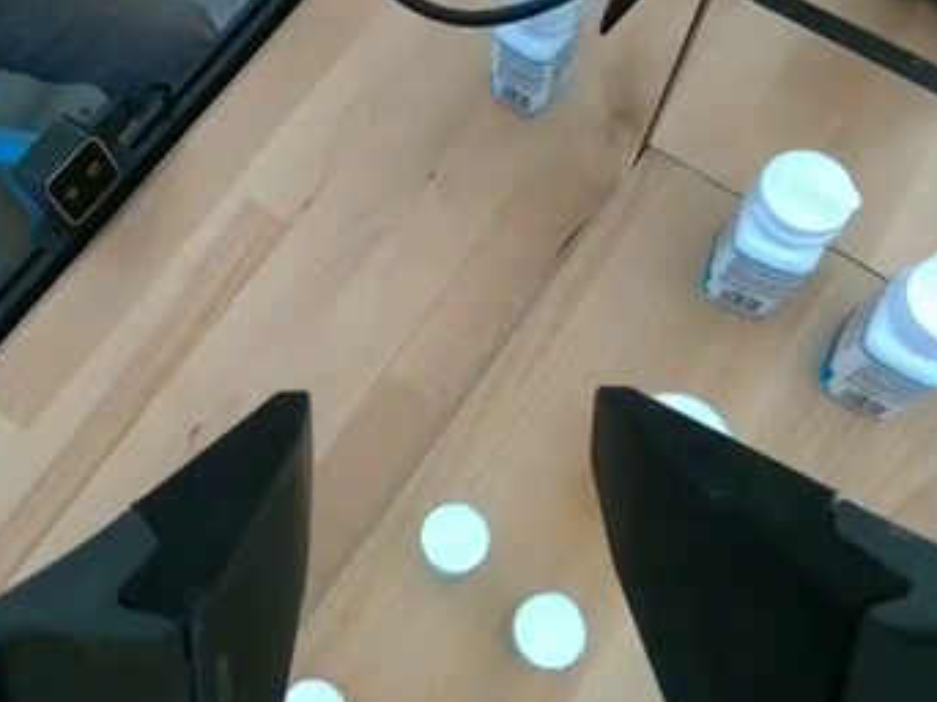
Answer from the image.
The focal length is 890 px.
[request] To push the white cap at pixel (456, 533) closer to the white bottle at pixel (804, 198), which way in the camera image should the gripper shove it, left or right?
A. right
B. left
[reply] A
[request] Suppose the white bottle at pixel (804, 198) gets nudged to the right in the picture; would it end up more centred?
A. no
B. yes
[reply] A
